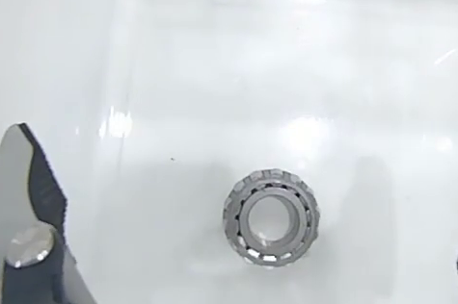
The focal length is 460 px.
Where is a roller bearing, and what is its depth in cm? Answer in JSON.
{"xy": [269, 219], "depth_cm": 17.9}
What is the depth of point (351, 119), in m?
0.194
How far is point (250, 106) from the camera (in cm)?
19.3
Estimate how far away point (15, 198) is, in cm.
9.0
